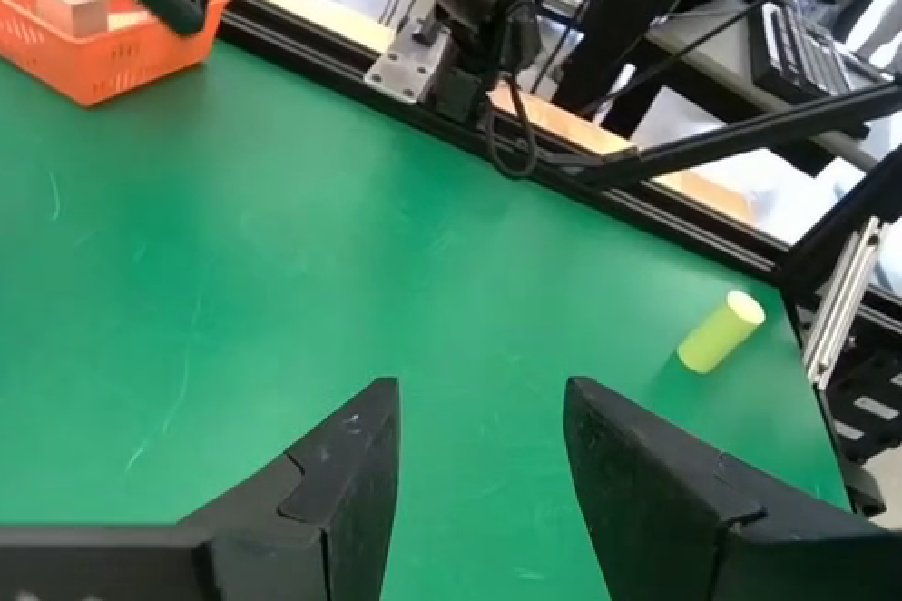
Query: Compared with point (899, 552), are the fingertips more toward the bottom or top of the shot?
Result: Top.
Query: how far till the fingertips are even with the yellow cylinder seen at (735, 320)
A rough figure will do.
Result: Approximately 0.28 m.
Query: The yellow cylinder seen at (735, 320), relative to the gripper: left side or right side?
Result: Right.
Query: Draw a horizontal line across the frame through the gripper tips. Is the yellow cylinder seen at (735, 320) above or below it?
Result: Above.
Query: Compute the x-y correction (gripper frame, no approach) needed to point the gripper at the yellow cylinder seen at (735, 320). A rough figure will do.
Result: Right 0.20 m / down 0.09 m.
